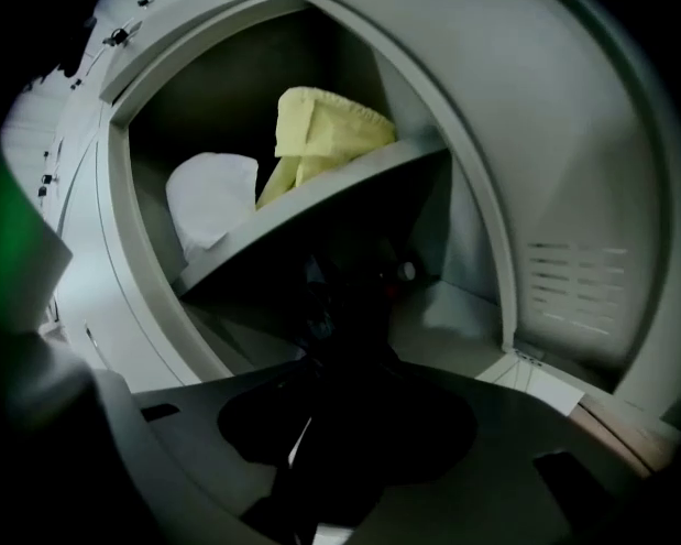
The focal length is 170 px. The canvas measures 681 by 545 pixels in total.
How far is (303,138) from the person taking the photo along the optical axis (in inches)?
4.30

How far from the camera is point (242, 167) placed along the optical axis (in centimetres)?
15.7

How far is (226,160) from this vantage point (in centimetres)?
15.1

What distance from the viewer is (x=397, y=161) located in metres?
0.124

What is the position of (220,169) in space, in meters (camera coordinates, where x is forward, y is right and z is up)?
(0.149, -0.137, 0.118)

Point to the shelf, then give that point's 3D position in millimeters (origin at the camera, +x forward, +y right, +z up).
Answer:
(349, 175), at (127, 7, 81)

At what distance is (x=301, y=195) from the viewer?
0.427 feet

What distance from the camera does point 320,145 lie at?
0.112m

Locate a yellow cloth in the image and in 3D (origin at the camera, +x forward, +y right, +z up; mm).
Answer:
[321, 131], at (108, -15, 111)

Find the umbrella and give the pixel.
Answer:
(349, 302)

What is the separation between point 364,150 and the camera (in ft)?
0.409

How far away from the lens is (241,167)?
15.7 centimetres

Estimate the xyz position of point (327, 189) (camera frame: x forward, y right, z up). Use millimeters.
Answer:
(129, -11, 68)

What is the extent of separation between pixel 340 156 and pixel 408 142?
6.6 cm
